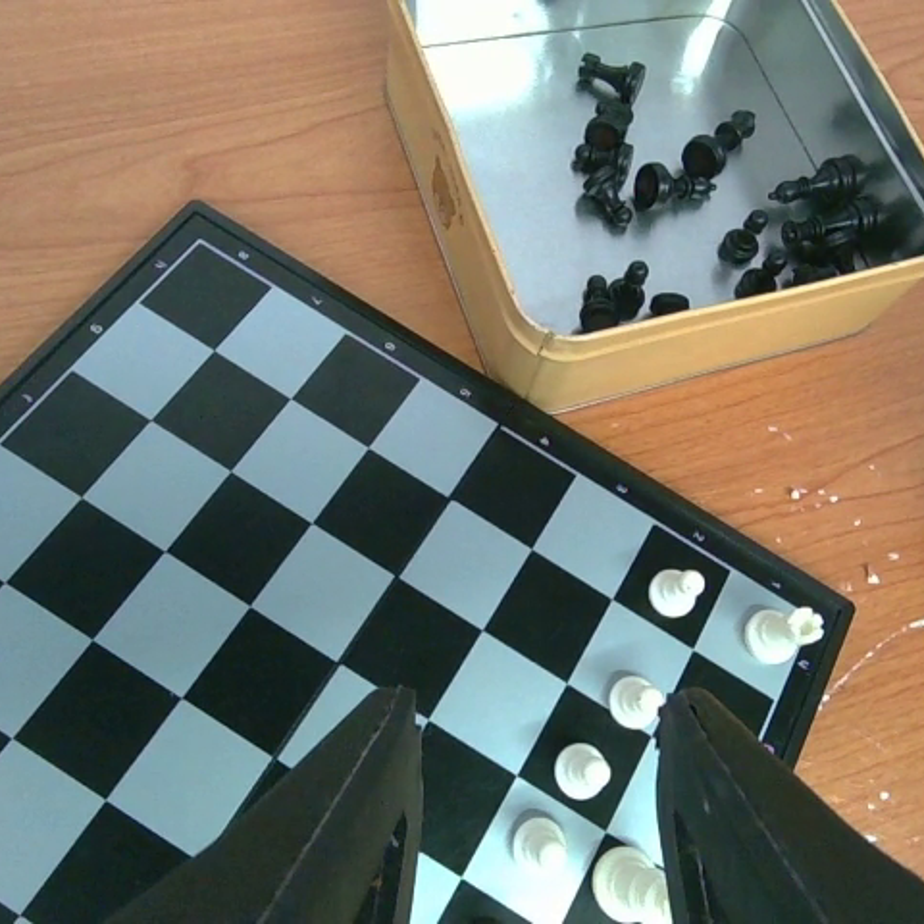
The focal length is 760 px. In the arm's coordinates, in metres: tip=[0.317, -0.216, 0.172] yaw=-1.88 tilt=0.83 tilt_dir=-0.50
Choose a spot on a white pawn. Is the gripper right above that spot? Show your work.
White pawn: at (676, 588)
Where the gripper would land: (450, 754)
Error right in the image ≈ 0.069 m
Error up in the image ≈ 0.049 m
Image right, in the arm's axes = (cos(yaw), sin(yaw)) = (cos(-1.88), sin(-1.88)) = (-0.304, -0.953)
Image up, in the arm's axes = (-sin(yaw), cos(yaw)) = (0.953, -0.304)
Move = error right * image right + error up * image up = 0.069 * (-0.304, -0.953) + 0.049 * (0.953, -0.304) = (0.026, -0.081) m
New position = tip + move = (0.317, -0.216) + (0.026, -0.081) = (0.343, -0.297) m
Distance to move = sqrt(0.026^2 + (-0.081)^2) = 0.085 m
Lined up (within 0.02 m)? 0.085 >= 0.02, so no
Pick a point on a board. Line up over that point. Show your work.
Board: at (239, 509)
Where the gripper would land: (450, 754)
Error right in the image ≈ -0.071 m
Error up in the image ≈ 0.073 m
Image right, in the arm's axes = (cos(yaw), sin(yaw)) = (cos(-1.88), sin(-1.88)) = (-0.304, -0.953)
Image up, in the arm's axes = (-sin(yaw), cos(yaw)) = (0.953, -0.304)
Move = error right * image right + error up * image up = -0.071 * (-0.304, -0.953) + 0.073 * (0.953, -0.304) = (0.091, 0.045) m
New position = tip + move = (0.317, -0.216) + (0.091, 0.045) = (0.408, -0.171) m
Distance to move = sqrt(0.091^2 + 0.045^2) = 0.102 m
Lined up before moving (within 0.02 m)? 0.102 >= 0.02, so no
